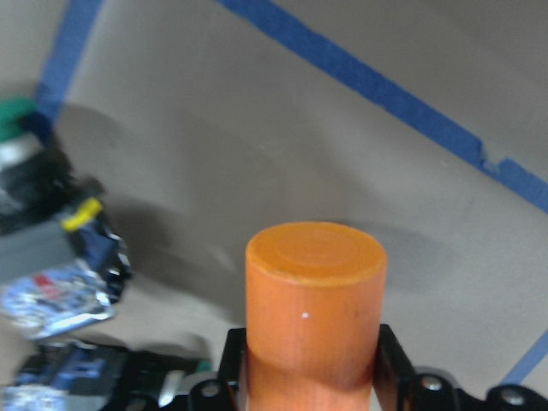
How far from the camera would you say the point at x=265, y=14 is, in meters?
0.14 m
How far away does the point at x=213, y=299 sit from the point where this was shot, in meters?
0.17 m
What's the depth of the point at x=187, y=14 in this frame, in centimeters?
13 cm
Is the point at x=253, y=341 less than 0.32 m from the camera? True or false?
true
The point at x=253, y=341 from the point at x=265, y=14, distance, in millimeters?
109 mm
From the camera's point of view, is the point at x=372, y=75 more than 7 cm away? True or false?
true
